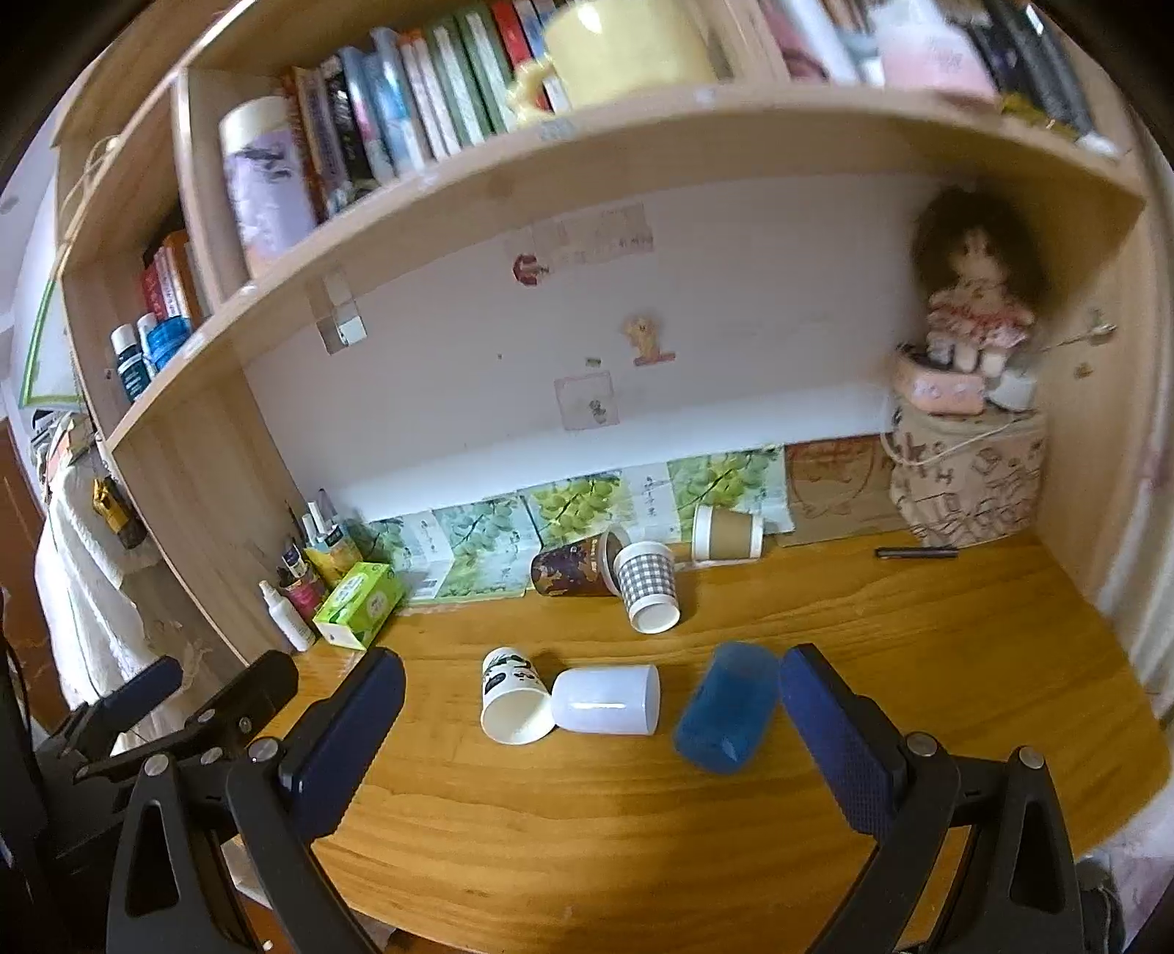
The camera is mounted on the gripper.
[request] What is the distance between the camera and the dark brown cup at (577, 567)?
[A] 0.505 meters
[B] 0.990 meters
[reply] A
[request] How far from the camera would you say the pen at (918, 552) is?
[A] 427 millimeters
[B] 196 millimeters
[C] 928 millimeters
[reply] A
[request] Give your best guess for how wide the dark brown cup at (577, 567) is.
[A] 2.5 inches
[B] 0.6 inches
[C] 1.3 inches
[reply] A
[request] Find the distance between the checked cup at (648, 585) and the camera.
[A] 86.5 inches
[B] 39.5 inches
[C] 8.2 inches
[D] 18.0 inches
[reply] D
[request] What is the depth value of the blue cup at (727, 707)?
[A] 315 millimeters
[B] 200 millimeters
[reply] A
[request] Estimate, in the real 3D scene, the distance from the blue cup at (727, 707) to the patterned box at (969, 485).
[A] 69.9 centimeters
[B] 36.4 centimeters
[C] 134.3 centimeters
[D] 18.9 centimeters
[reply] B
